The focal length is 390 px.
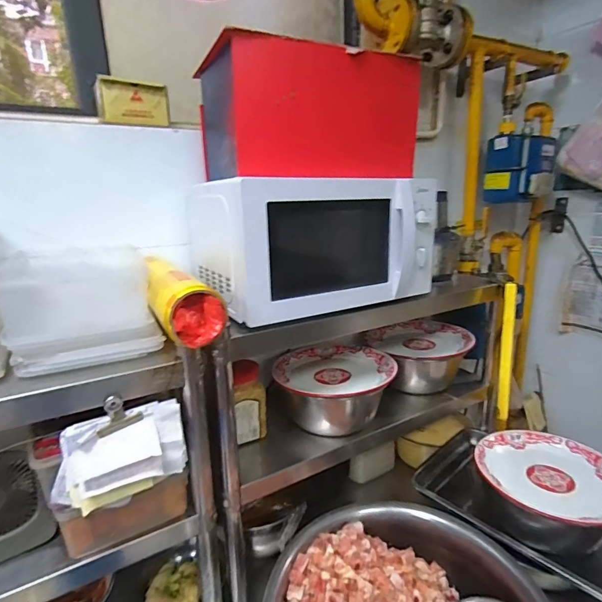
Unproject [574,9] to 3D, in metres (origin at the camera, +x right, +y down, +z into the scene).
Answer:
(0.904, -0.964, 1.294)

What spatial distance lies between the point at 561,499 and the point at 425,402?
0.34 meters

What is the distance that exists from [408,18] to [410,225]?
1.537 feet

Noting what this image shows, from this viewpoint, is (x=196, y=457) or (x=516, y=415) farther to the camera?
(x=516, y=415)

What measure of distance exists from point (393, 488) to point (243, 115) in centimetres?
103.1

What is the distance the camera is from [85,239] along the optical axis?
1054 mm

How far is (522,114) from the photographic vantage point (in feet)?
4.12

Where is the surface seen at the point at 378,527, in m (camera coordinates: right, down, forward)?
(0.160, 0.472, 0.812)

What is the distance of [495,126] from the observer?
1264 mm

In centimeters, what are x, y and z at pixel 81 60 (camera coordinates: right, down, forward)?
(-45.7, -50.2, 81.5)

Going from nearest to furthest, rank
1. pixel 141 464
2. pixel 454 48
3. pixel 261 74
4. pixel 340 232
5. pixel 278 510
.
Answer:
pixel 141 464 → pixel 261 74 → pixel 340 232 → pixel 278 510 → pixel 454 48

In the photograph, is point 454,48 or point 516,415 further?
point 516,415

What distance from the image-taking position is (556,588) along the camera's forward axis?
758 millimetres

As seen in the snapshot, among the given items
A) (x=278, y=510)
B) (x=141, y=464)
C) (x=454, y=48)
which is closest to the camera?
(x=141, y=464)

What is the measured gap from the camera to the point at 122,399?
562 millimetres

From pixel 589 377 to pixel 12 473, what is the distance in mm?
1709

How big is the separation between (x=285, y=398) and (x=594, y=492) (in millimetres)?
664

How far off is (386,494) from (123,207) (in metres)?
1.08

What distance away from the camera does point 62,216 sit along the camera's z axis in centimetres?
98.2

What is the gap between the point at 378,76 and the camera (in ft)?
2.39

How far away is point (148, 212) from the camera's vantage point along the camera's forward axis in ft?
3.61

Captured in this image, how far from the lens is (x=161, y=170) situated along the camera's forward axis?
1.07 meters

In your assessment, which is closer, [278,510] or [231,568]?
[231,568]
